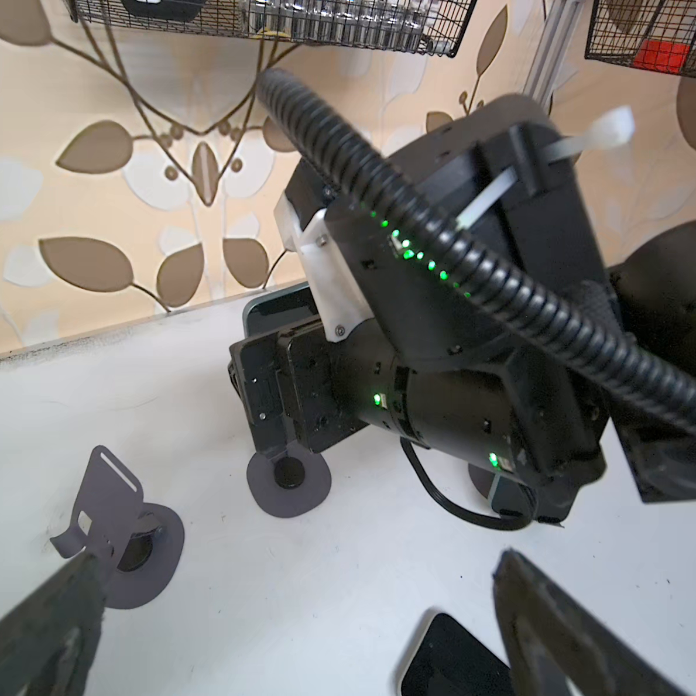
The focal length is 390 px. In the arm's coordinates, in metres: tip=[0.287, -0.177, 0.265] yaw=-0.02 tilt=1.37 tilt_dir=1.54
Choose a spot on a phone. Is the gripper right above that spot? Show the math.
Phone: at (456, 671)
Going straight down, the gripper lands: below the image
Offset right in the image ≈ 0.132 m
Offset up in the image ≈ 0.046 m
Image right, in the arm's axes = (cos(yaw), sin(yaw)) = (cos(-0.02), sin(-0.02)) = (1.000, -0.020)
Image up, in the arm's axes = (-sin(yaw), cos(yaw)) = (0.020, 1.000)
Move = offset right * image right + offset up * image up = 0.132 * (1.000, -0.020) + 0.046 * (0.020, 1.000) = (0.133, 0.043) m
Goal = tip + move = (0.287, -0.177) + (0.133, 0.043) = (0.420, -0.134) m
Distance to move = sqrt(0.133^2 + 0.043^2) = 0.140 m
Lined up (within 0.02 m)? 0.140 >= 0.02, so no
